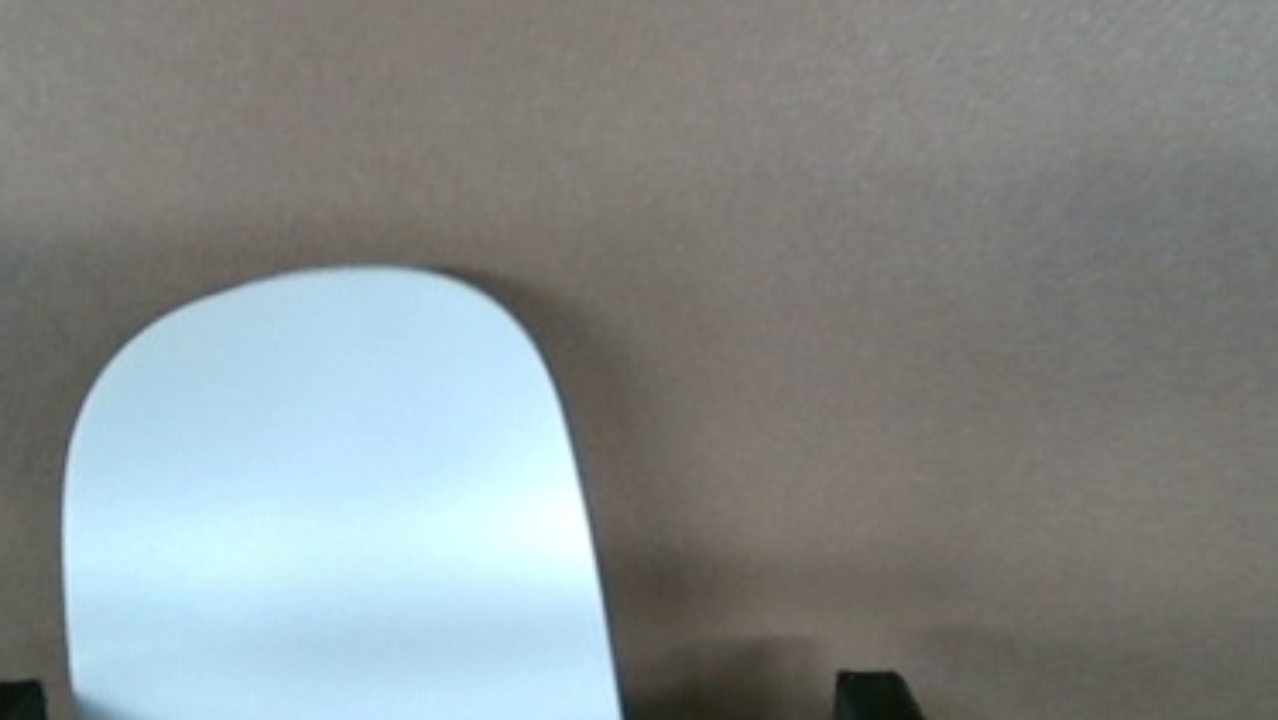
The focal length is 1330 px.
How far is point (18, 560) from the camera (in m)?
0.161
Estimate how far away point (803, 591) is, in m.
0.159
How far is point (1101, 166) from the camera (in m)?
0.157
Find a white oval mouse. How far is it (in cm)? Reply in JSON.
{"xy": [351, 697], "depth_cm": 14.5}
